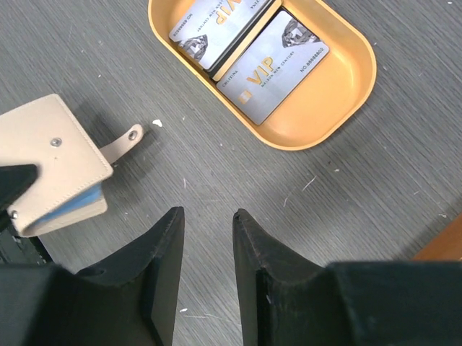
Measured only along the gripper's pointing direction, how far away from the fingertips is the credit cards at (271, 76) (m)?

Around 0.155 meters to go.

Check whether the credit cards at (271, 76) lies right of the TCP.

yes

